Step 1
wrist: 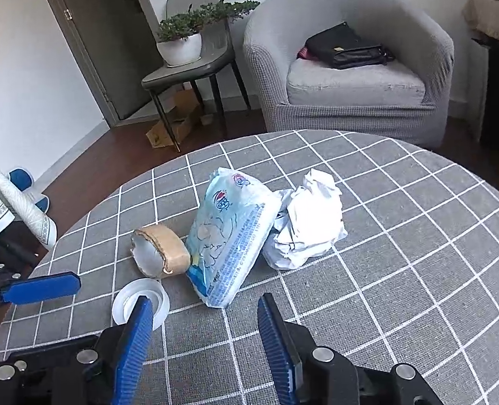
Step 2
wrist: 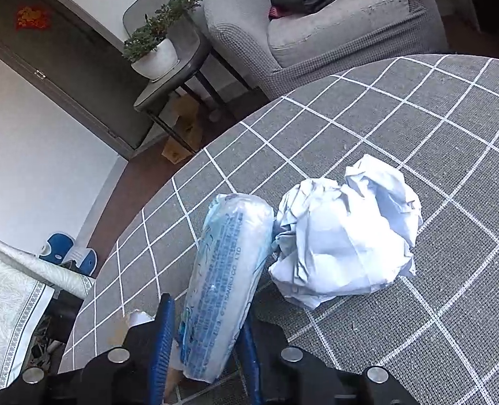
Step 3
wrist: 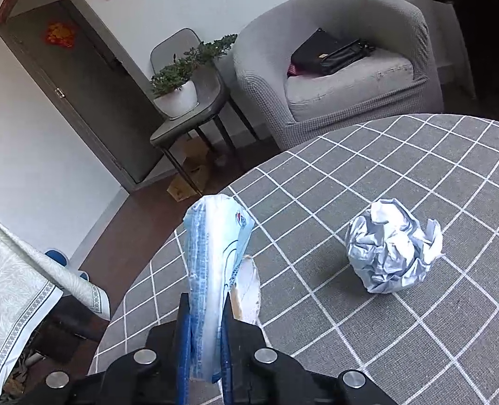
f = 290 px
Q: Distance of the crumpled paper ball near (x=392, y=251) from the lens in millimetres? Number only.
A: 136
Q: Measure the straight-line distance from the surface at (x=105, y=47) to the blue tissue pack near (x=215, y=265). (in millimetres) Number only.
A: 3049
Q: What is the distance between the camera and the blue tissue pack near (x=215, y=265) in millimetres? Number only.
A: 99
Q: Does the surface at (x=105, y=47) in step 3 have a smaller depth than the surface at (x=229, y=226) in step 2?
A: Nope.
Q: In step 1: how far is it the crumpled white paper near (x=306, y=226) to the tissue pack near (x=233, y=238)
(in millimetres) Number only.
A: 39
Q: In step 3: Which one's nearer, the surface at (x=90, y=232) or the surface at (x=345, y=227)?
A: surface at (x=345, y=227)
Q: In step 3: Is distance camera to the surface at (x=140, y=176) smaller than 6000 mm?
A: Yep.
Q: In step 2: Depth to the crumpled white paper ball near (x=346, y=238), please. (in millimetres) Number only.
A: 84
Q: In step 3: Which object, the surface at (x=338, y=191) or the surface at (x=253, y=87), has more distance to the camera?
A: surface at (x=253, y=87)
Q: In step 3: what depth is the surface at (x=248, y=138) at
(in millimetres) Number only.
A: 1767
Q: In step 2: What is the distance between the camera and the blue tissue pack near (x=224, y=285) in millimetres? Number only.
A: 91
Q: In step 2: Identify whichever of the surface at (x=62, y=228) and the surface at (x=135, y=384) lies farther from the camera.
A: surface at (x=62, y=228)
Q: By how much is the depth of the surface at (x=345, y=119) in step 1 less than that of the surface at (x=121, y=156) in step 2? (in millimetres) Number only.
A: 1380
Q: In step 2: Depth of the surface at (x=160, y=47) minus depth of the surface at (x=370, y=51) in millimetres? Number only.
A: 384
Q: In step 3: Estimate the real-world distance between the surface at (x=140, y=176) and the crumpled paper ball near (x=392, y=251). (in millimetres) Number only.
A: 2567
